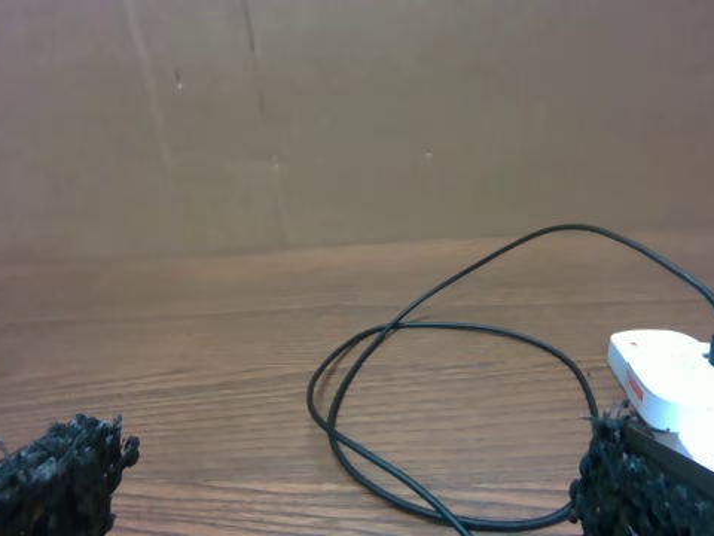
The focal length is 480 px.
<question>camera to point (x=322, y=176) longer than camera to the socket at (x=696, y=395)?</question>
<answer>yep</answer>
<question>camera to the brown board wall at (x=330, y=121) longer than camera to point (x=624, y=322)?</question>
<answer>yep</answer>
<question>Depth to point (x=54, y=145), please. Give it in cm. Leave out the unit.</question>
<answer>62</answer>
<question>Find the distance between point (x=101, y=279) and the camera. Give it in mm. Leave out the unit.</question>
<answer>633</answer>
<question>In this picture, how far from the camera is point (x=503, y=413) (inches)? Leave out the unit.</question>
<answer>14</answer>
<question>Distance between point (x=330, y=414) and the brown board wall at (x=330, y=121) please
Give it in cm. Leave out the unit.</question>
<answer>36</answer>
